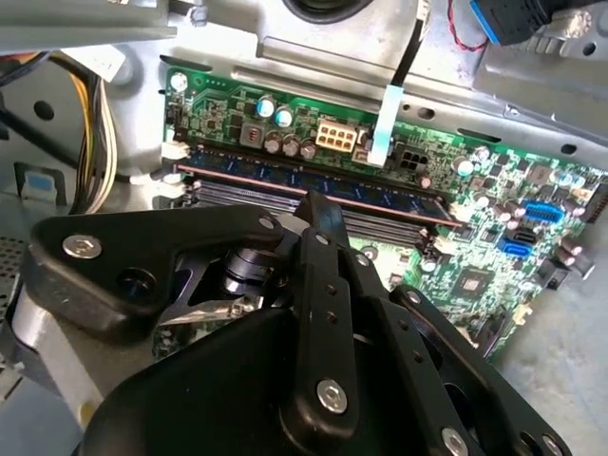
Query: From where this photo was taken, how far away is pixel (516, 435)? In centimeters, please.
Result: Estimated at 7.7 centimeters.
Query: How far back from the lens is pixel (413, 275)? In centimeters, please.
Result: Around 23.7 centimeters.
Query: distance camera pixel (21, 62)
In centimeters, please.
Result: 13.8 centimeters or so.
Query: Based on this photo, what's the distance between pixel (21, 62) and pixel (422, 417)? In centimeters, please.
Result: The distance is about 17.3 centimeters.
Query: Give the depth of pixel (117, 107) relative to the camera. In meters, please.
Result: Pixel (117, 107) sits about 0.196 meters away.
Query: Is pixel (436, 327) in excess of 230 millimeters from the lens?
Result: No
